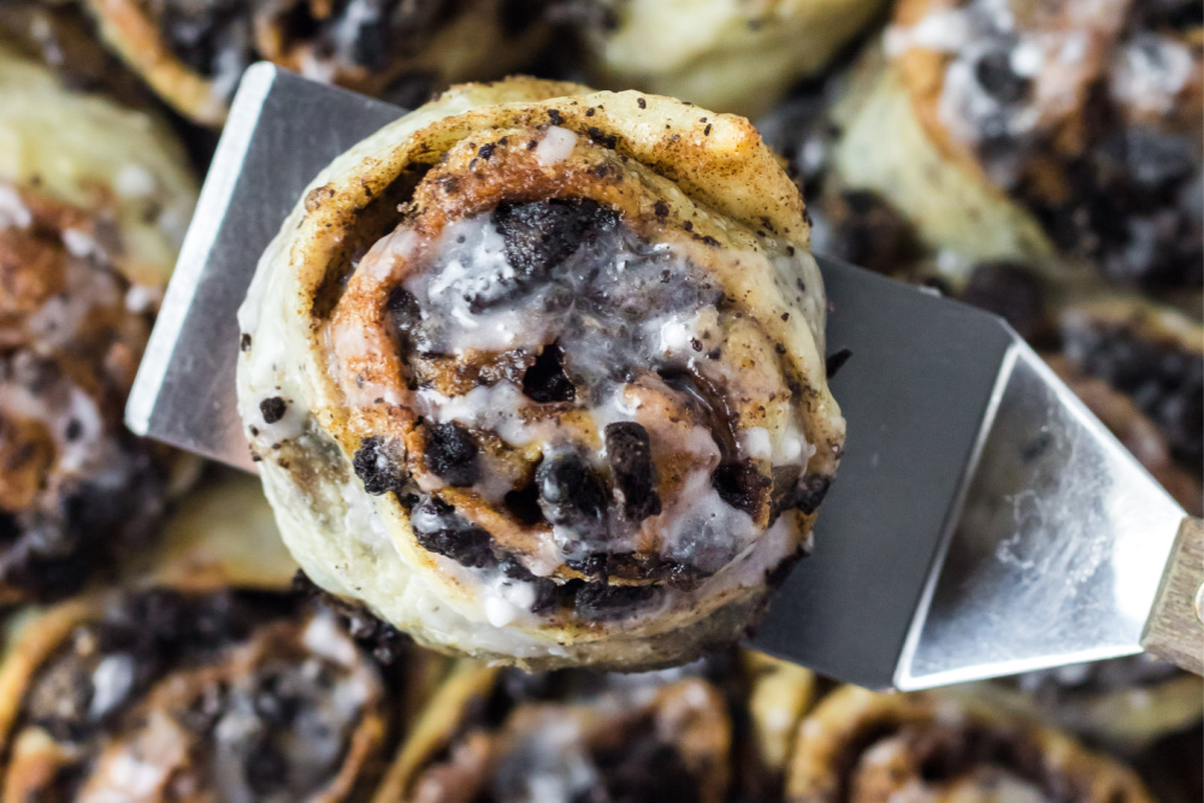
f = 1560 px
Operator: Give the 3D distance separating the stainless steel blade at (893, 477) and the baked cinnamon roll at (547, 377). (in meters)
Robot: 0.068 meters
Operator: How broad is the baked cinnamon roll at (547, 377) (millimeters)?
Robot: 78 millimeters
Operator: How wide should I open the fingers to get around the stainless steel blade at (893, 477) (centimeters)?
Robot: 6.0 centimeters
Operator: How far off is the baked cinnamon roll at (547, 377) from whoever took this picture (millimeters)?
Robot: 199 millimeters
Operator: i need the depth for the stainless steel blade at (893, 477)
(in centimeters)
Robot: 24.0 centimeters
